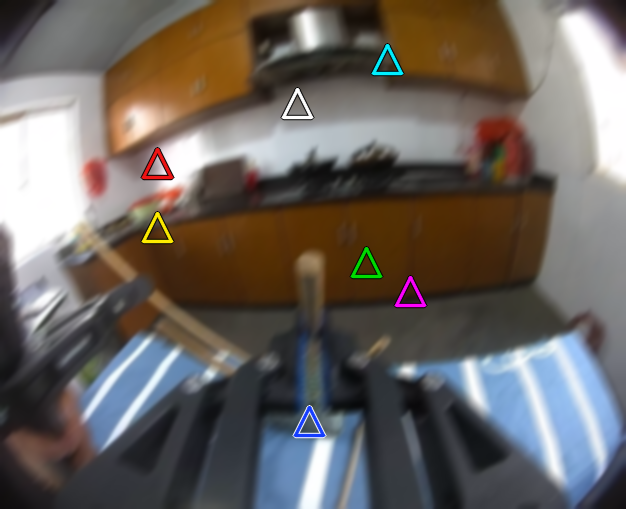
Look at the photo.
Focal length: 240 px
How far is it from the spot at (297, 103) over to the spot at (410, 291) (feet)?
5.2 feet
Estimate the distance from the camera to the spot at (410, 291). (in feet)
4.8 feet
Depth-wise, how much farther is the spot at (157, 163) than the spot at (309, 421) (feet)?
5.3 feet
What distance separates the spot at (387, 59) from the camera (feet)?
3.6 feet
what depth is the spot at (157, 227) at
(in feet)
4.9 feet
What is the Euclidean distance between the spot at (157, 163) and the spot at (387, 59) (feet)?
7.2 feet
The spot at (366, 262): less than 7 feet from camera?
yes
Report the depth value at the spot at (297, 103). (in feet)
5.1 feet
